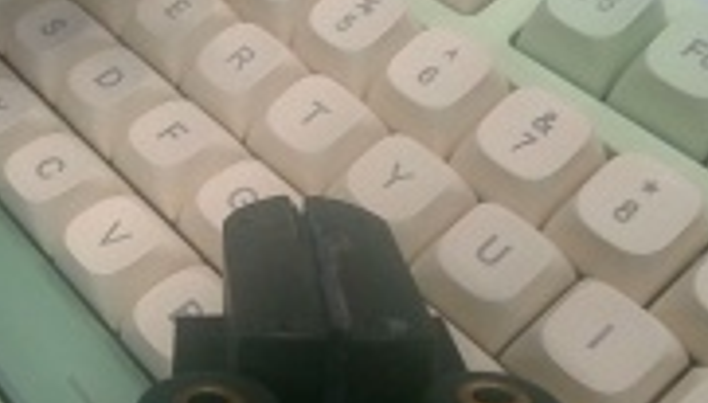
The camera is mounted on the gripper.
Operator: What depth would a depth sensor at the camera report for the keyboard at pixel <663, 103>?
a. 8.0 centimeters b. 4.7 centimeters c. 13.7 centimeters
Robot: c.
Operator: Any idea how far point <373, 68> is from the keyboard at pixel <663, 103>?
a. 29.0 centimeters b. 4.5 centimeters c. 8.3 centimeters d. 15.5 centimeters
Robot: b.
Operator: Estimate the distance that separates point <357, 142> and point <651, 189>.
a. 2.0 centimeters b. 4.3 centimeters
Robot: b.
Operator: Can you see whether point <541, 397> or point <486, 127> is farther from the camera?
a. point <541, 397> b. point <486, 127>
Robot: b.
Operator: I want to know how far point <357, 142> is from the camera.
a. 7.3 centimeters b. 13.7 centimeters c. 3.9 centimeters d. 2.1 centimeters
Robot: b.
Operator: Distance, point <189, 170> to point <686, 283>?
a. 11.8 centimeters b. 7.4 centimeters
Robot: b.
